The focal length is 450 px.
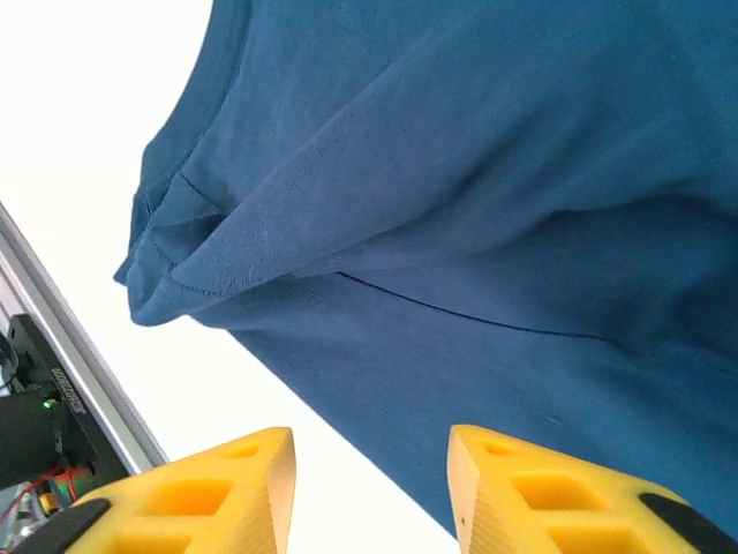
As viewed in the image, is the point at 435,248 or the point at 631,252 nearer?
the point at 631,252

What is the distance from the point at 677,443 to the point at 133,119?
292 mm

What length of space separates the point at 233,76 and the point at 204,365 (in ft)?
0.469

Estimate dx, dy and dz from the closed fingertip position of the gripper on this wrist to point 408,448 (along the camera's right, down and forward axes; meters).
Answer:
(0.015, 0.027, 0.072)

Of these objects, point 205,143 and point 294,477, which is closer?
point 294,477

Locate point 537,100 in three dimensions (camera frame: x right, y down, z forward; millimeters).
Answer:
(48, -49, 124)

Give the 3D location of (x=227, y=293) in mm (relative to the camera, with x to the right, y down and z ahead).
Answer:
(-53, 6, 177)

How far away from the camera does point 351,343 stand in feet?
0.589

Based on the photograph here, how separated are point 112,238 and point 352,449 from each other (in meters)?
0.204

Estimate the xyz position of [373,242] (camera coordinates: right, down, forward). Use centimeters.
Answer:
(0.3, -1.2, 15.9)

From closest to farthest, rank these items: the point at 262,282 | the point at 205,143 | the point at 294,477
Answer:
1. the point at 294,477
2. the point at 262,282
3. the point at 205,143

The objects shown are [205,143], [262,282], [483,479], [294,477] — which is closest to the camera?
[483,479]

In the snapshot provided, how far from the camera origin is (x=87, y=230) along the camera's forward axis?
0.300 meters

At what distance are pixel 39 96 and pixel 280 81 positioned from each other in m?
0.255

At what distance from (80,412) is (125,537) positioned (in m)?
0.314

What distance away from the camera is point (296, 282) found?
0.186 metres

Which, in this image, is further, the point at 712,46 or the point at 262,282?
the point at 262,282

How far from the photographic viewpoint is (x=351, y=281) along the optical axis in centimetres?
17.3

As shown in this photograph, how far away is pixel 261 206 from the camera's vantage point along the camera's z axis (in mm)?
163

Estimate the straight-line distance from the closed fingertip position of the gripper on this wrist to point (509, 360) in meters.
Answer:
0.068

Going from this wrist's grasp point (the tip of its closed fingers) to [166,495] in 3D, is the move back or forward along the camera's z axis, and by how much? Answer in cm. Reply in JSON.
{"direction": "back", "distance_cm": 2.4}

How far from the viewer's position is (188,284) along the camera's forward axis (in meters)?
0.185

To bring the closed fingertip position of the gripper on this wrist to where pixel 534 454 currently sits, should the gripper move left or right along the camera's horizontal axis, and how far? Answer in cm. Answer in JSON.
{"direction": "right", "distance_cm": 2.7}

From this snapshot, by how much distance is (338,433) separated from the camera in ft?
0.612

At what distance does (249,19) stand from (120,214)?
0.145m

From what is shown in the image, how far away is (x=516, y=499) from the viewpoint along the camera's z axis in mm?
62

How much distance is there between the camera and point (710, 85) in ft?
0.332
